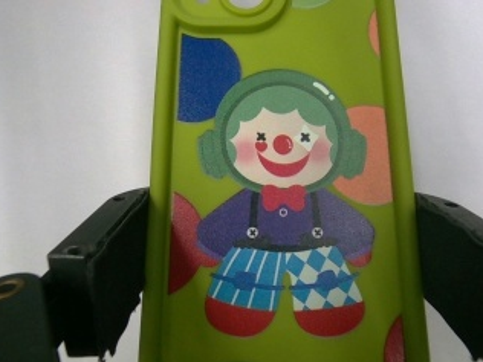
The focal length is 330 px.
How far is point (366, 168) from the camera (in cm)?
8.3
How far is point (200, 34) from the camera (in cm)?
9.2
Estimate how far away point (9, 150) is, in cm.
16.6
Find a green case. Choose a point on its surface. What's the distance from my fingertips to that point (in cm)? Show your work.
Where the fingertips would meet: at (272, 202), depth: about 11.2 cm
Green case: at (283, 287), depth: about 7.7 cm
Forward = object depth - fingertip depth = 7.7 - 11.2 = -3.5 cm
Right of the fingertips: about 0.0 cm
Down from the fingertips: about 1.8 cm
Straight-line distance = sqrt(forward^2 + right^2 + down^2) = sqrt((-3.5)^2 + 0.0^2 + 1.8^2) = 3.9 cm
